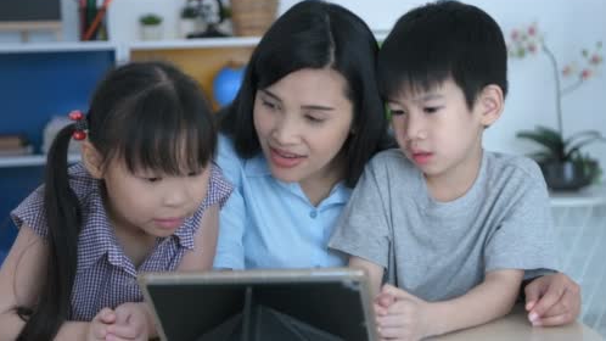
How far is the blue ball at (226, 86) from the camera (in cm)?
299.0
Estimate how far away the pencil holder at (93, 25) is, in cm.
289.1
